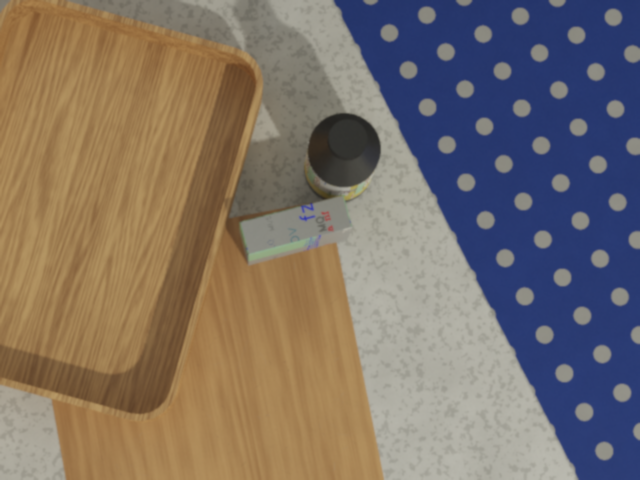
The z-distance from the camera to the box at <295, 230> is 1.4 m.
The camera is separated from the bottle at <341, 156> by 1.3 m.
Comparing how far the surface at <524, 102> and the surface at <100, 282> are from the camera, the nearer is the surface at <100, 282>.
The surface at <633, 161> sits 2.1 m from the camera.
